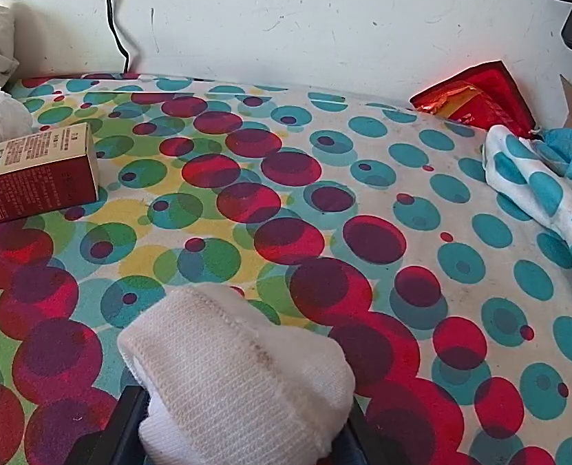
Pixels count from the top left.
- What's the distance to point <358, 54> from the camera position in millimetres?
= 301
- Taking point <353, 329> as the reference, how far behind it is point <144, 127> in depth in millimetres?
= 89
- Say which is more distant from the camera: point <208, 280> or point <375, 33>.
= point <375, 33>
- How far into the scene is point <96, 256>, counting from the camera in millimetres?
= 163
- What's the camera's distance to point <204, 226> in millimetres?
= 180
